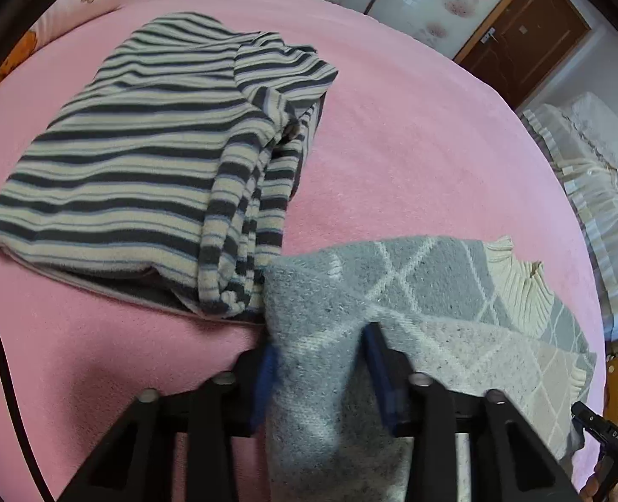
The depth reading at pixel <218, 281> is 9 centimeters.
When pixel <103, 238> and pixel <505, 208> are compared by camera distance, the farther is pixel <505, 208>.
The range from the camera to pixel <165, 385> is 9 centimeters.
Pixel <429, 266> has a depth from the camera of 15 centimeters.
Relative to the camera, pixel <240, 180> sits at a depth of 10 centimeters.
